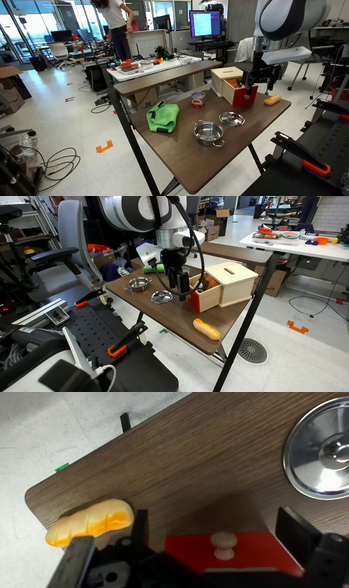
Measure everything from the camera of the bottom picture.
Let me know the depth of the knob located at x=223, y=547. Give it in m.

approximately 0.235 m

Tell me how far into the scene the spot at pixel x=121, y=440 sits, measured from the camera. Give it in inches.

approximately 9.6 in

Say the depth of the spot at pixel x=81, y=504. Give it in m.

approximately 0.272 m

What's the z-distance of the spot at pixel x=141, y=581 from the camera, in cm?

approximately 9.5 cm

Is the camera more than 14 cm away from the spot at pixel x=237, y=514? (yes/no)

yes

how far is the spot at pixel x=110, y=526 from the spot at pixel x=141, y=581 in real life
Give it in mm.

approximately 169 mm

